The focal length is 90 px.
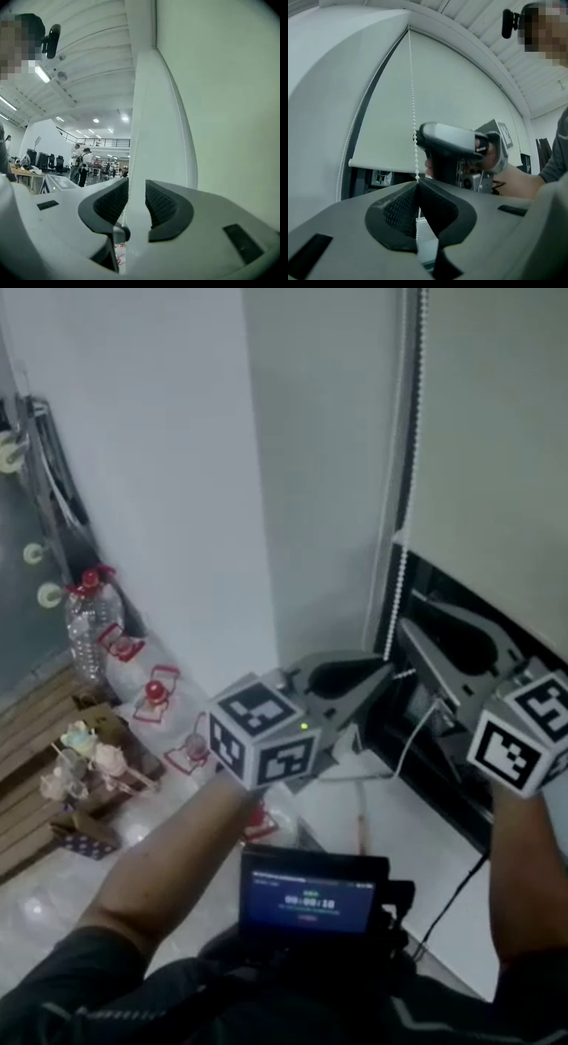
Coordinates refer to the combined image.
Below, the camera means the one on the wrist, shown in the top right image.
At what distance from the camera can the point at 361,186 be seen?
0.235 meters

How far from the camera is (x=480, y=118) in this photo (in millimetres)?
524

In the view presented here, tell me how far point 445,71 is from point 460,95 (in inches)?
8.17

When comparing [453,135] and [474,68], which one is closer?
[453,135]

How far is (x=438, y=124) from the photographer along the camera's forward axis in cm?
12.5

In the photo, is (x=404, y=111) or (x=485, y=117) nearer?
(x=404, y=111)

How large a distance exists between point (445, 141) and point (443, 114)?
0.276 m

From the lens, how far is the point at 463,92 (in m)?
0.518

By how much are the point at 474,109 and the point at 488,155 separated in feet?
1.517

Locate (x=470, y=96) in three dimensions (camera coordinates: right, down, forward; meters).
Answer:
(0.283, -0.282, 0.544)

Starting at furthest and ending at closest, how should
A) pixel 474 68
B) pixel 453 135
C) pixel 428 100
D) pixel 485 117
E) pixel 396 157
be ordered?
1. pixel 474 68
2. pixel 485 117
3. pixel 428 100
4. pixel 396 157
5. pixel 453 135

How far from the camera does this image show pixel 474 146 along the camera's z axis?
0.133 meters

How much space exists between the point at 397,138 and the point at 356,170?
0.180 meters

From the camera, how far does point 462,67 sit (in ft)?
2.256

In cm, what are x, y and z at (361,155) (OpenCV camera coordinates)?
(-17.8, 4.4, 20.3)

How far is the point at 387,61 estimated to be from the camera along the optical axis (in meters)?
0.325

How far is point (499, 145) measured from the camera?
0.142 metres
